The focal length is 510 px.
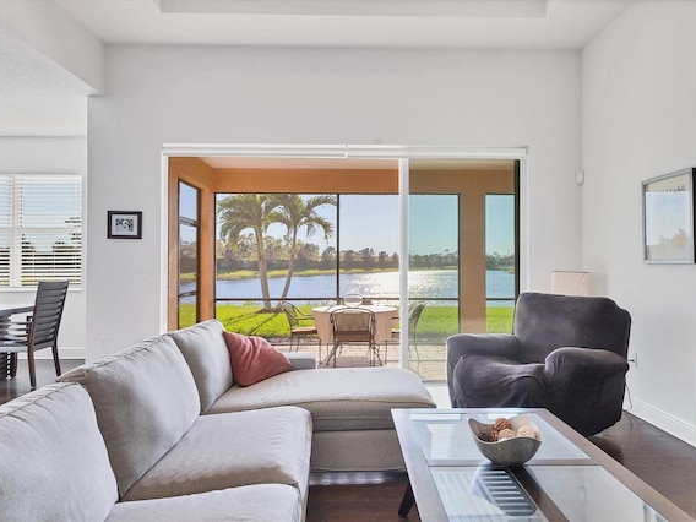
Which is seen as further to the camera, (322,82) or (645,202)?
(322,82)

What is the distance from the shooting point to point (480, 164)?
486cm

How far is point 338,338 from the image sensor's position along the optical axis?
5761mm

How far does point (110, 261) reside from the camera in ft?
15.3

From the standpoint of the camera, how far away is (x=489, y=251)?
485 centimetres

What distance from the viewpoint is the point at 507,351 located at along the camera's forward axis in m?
3.81

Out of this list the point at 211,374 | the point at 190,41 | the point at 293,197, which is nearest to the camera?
the point at 211,374

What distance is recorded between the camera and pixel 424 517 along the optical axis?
1439 mm

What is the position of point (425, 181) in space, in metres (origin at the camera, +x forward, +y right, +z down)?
(4.85, 0.74, -0.75)

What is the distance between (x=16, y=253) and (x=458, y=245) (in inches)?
217

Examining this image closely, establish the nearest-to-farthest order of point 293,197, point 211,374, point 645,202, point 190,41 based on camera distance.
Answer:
point 211,374
point 645,202
point 190,41
point 293,197

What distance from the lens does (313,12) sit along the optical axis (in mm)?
4100

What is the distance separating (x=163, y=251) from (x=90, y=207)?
0.74 meters

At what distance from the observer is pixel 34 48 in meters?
3.74

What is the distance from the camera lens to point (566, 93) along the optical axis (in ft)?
15.5

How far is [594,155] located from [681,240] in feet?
4.69

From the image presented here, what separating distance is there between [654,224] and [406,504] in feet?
8.84

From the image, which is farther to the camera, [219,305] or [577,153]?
[219,305]

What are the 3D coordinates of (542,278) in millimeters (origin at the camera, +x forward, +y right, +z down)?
(4712, 1794, 163)

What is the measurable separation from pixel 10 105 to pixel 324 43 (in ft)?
10.6

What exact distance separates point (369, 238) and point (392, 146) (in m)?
3.55

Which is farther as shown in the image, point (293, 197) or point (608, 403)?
point (293, 197)

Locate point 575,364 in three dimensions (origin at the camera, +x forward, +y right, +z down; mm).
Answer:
(2978, 1328, 605)
